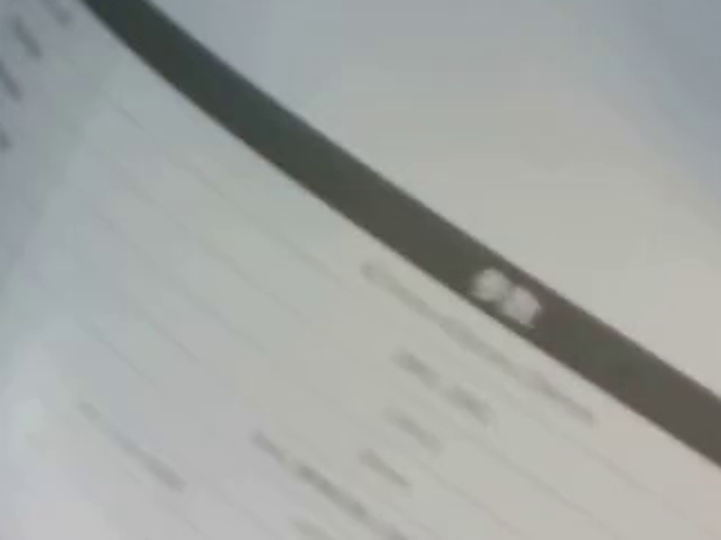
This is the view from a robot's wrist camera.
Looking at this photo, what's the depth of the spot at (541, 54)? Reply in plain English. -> The spot at (541, 54) appears at a camera distance of 18.4 centimeters.
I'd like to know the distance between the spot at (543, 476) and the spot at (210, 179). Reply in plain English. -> The spot at (543, 476) and the spot at (210, 179) are 6.8 centimeters apart.
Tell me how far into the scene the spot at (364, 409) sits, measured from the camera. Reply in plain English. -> The camera is separated from the spot at (364, 409) by 20.7 centimeters.
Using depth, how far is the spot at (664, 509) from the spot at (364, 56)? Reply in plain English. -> From the spot at (664, 509) to the spot at (364, 56) it is 7.5 centimeters.
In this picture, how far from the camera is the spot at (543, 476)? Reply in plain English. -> The image puts the spot at (543, 476) at a depth of 19.6 centimeters.
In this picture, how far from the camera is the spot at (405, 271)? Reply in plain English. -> The range from the camera to the spot at (405, 271) is 19.9 centimeters.
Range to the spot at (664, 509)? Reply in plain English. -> The spot at (664, 509) lies at roughly 18.9 centimeters from the camera.
